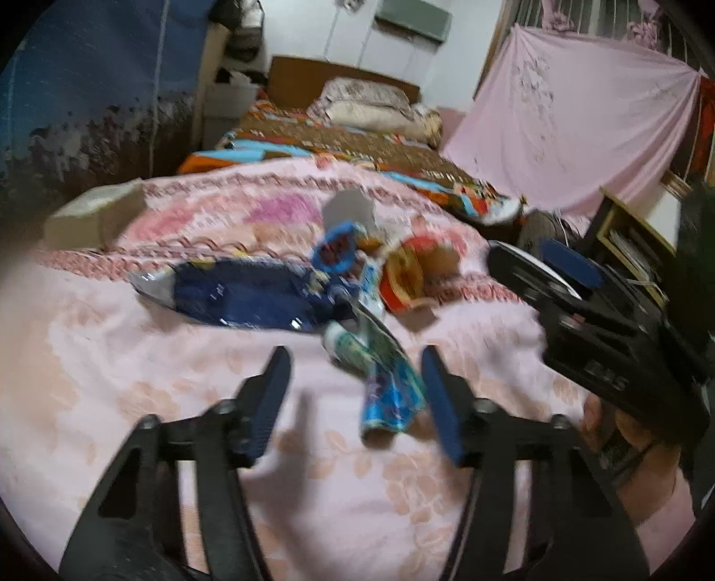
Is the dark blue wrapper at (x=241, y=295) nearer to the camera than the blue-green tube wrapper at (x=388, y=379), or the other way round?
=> blue-green tube wrapper
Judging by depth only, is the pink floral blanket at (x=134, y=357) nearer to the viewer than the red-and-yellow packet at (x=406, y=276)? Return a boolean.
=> True
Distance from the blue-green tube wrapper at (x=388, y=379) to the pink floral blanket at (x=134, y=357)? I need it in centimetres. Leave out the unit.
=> 14.0
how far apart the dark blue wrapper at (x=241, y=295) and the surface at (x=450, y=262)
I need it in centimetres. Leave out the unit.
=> 14.4
